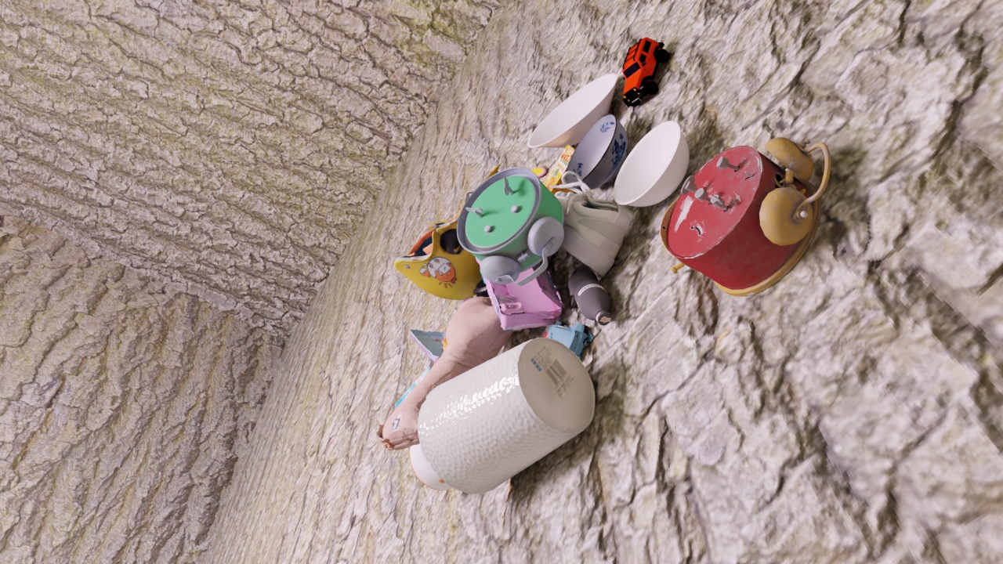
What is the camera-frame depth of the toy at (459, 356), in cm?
94.9
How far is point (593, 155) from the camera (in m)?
0.972
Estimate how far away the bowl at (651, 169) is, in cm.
82.6
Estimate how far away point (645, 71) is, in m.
0.996
